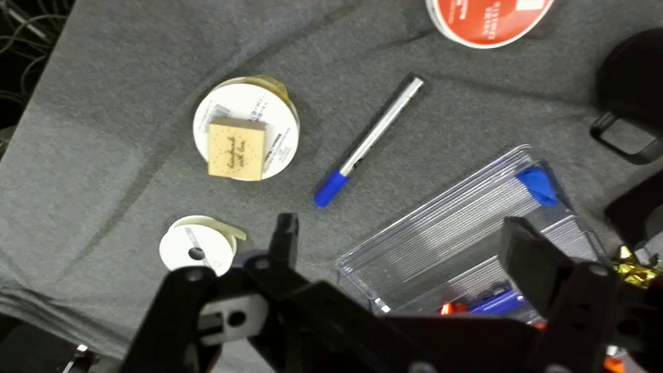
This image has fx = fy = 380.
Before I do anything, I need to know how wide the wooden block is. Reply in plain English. Around 0.050m, I'd say.
